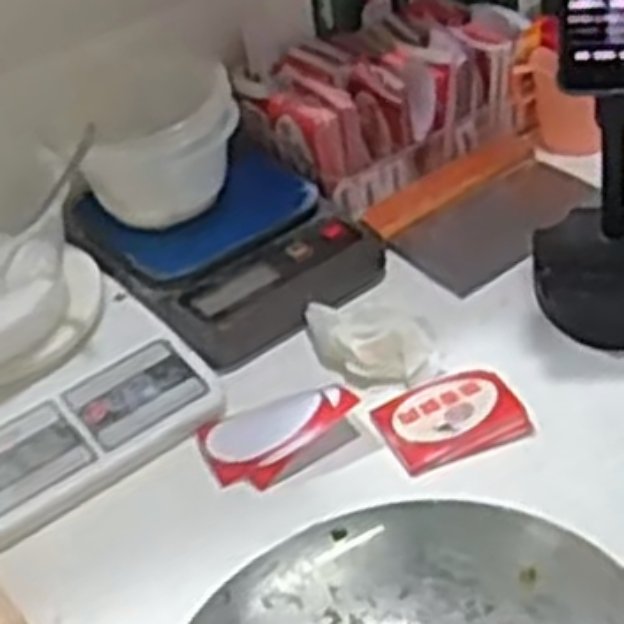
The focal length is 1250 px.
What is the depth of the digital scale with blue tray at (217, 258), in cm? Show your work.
Opposite edges: (83, 191), (264, 353)
Real size: about 16.0 cm
Apparent size = sqrt((264 - 83)^2 + (353 - 191)^2) = 243 px
Depth = focal length * real size / apparent size = 1250 * 16.0 / 243 = 82.3 cm
